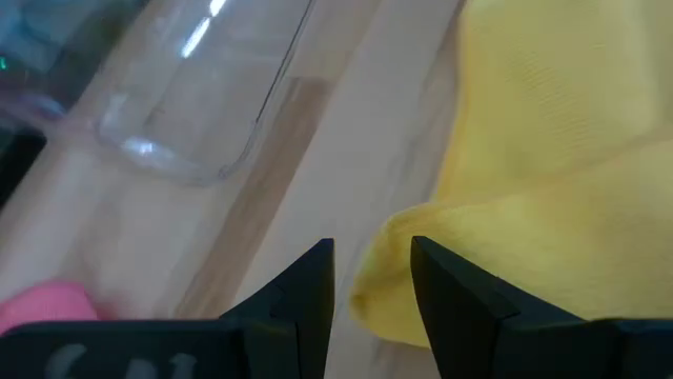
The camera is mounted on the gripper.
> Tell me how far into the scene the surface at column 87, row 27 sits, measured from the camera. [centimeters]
28.3 cm.
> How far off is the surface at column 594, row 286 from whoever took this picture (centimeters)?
10.0 cm.
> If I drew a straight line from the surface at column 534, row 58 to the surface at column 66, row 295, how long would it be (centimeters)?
25.0 cm.
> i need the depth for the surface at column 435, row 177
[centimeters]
14.3 cm.
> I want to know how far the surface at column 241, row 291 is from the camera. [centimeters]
15.7 cm.
